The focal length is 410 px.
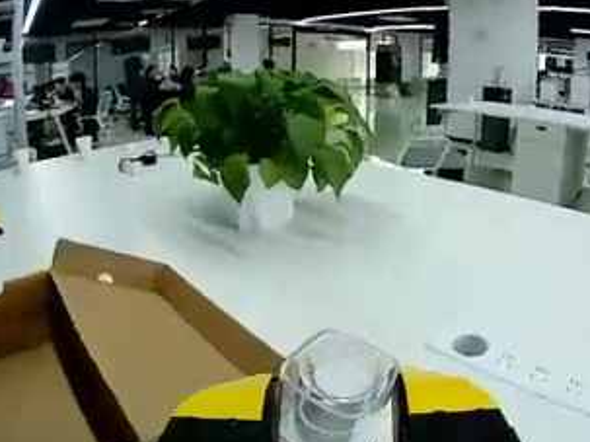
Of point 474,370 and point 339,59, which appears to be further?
point 339,59

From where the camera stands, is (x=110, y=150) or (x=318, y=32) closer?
(x=110, y=150)

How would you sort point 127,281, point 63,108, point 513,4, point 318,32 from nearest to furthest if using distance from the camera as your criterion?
point 127,281 → point 513,4 → point 63,108 → point 318,32

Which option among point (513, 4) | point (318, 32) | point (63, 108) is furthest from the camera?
point (318, 32)

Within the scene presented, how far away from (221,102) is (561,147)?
2.740 m

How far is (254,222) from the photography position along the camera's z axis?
736mm

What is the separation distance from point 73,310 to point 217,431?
12.81 inches

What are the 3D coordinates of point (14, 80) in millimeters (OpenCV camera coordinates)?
(-1504, -698, 1709)

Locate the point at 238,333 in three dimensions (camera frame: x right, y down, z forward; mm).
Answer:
(-56, 111, 391)

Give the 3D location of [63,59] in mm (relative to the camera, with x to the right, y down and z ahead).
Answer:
(-3737, -2457, 5399)

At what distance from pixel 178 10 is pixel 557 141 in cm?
546.5

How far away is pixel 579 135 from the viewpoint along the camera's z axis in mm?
2525

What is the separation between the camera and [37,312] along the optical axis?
403mm

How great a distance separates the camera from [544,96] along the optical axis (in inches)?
173.46

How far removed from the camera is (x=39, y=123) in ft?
15.121

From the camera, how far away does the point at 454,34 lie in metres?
4.838

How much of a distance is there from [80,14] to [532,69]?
666.5 cm

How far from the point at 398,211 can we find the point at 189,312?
1.648 ft

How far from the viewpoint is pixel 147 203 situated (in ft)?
2.969

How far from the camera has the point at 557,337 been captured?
0.394m

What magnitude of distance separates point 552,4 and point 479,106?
3.251m

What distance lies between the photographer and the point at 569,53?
16.025 ft

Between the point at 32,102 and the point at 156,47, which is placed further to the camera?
the point at 156,47
